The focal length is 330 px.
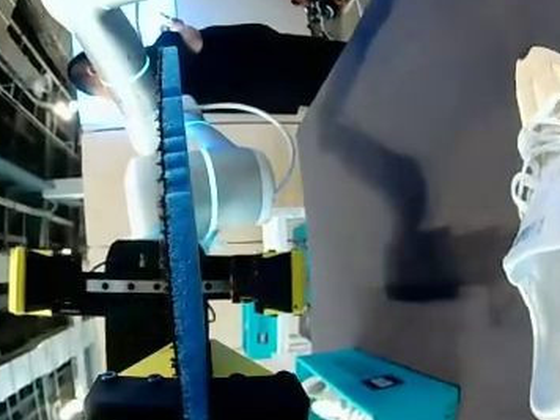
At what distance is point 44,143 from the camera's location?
5.057 meters

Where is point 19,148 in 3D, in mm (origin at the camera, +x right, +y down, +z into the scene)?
(-4340, -1100, 4313)

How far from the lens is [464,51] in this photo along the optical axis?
0.341 m

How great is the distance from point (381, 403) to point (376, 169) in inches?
15.88

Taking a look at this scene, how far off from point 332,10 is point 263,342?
7.652ft

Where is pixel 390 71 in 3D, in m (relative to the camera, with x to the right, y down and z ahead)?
(0.201, -0.232, 0.518)

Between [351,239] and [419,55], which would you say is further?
[351,239]

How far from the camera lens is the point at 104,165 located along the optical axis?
6.461 ft

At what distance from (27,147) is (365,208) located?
6076 mm

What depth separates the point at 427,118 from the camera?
44.7cm

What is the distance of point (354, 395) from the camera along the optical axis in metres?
0.401

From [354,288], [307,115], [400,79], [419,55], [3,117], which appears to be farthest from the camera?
[3,117]

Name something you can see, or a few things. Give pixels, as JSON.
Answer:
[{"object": "insole", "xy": [175, 224]}]

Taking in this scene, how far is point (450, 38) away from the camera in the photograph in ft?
1.179

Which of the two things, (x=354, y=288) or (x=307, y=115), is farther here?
(x=307, y=115)

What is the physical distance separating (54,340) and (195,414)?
6.288m

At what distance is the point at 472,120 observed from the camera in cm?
35.6

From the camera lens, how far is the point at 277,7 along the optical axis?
2.480 metres
